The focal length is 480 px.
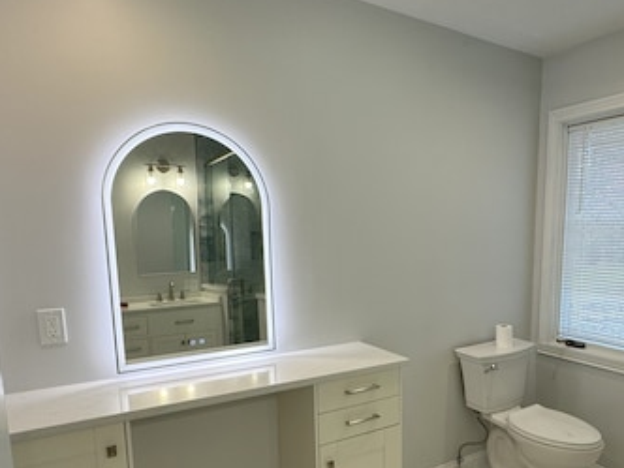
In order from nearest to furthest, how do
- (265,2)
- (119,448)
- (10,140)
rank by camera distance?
1. (119,448)
2. (10,140)
3. (265,2)

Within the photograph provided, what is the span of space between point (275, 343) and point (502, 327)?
1336mm

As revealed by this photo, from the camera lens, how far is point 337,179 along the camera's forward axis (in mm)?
2309

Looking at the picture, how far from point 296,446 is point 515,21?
228cm

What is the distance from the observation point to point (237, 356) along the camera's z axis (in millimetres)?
2081

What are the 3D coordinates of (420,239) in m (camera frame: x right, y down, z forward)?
(0.59, 0.04, 2.52)

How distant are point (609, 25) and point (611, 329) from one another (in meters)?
1.61

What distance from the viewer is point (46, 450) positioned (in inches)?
56.5

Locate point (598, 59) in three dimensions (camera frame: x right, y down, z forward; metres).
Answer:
(1.58, -0.94, 2.59)

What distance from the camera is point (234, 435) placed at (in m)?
2.08

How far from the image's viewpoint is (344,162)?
2.33 m

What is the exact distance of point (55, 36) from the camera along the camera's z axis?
6.13 feet

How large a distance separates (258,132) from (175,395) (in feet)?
3.63

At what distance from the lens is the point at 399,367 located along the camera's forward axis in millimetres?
1974

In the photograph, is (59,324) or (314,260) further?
(314,260)

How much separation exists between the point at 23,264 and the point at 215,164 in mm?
753

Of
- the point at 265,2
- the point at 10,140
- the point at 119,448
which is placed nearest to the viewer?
the point at 119,448

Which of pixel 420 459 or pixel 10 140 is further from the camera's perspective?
pixel 420 459

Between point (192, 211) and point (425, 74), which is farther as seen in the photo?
point (425, 74)

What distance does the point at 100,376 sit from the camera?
74.0 inches

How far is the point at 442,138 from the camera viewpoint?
2.59 m

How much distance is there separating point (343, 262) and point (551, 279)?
1450 mm

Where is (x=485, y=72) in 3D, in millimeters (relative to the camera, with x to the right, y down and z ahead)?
(984, -871, 2709)
